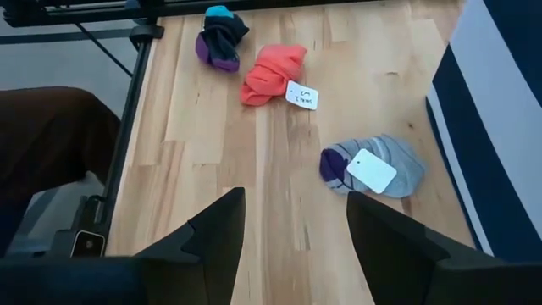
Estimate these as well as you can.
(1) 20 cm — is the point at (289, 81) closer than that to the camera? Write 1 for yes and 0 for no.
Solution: 0
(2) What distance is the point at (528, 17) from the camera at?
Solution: 21.0 cm.
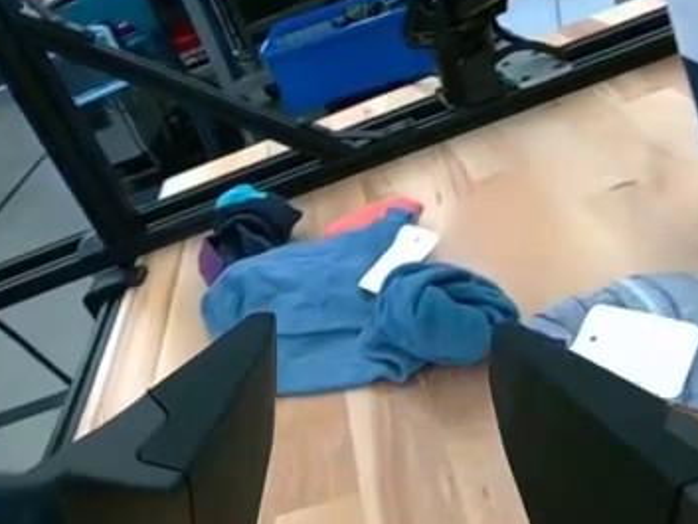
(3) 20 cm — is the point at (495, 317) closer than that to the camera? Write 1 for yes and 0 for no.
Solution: 0
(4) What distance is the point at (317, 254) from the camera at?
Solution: 43.4 cm.
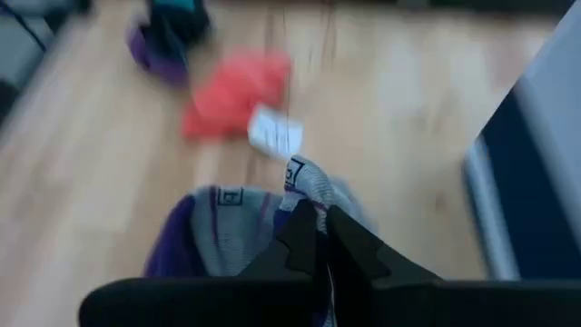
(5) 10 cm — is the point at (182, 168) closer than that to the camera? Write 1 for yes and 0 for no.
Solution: 0
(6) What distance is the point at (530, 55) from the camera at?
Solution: 34.9 cm.
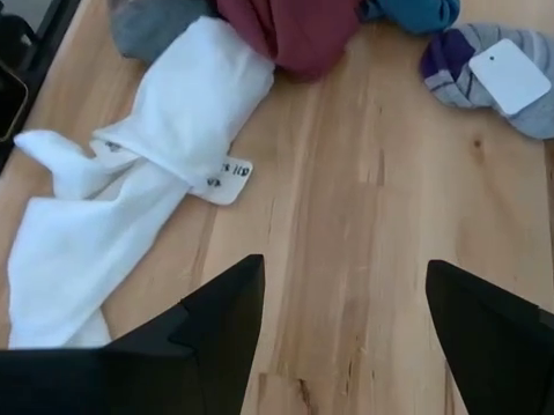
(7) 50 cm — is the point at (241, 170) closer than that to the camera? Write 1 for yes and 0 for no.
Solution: 1
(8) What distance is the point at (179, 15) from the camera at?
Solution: 25.1 cm.
